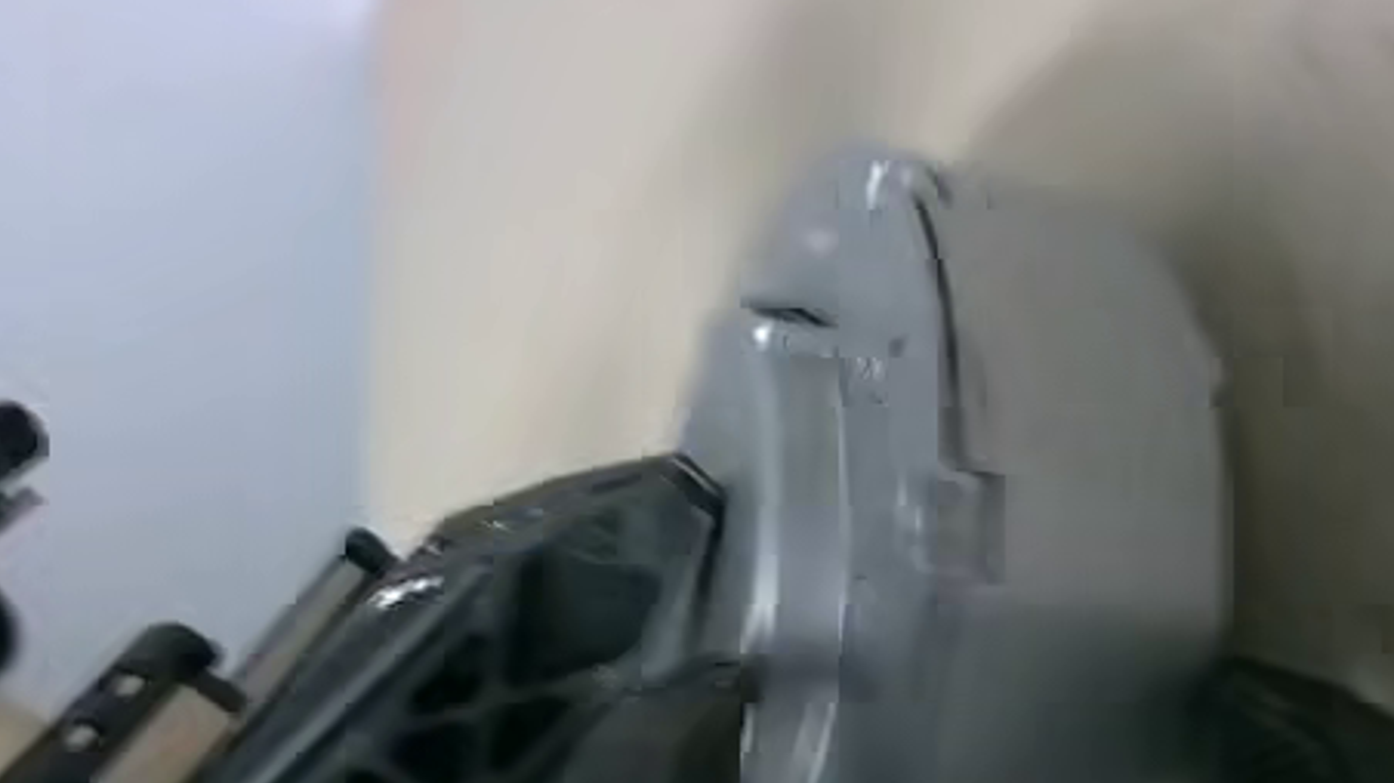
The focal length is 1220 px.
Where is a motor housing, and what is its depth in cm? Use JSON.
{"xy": [1071, 590], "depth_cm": 8.9}
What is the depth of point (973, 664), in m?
0.088
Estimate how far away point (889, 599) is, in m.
0.092
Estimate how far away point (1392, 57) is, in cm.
9.8
